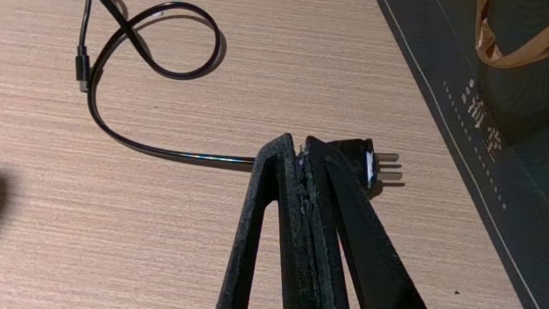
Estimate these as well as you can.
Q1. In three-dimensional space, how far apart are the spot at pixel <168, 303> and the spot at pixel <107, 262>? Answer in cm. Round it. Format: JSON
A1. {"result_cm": 4}

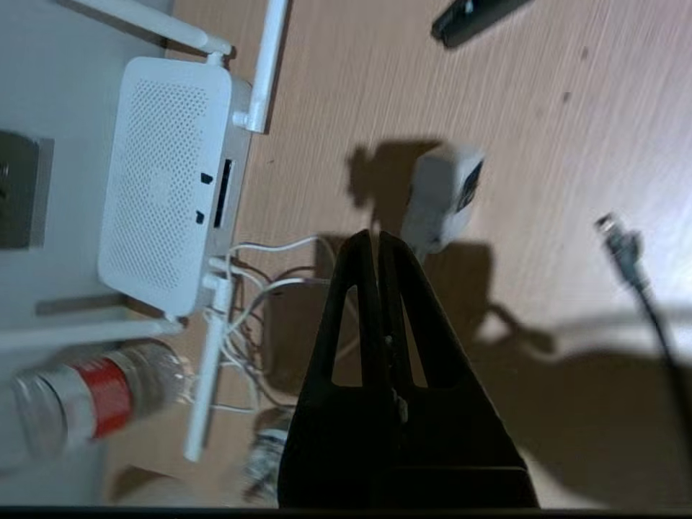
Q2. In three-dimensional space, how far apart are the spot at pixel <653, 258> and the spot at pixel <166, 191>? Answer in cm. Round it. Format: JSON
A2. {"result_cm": 36}

